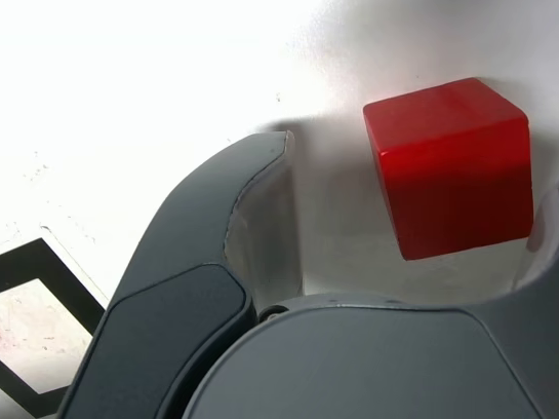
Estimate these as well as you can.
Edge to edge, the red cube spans 0.040 m.
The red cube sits 0.107 m from the camera.
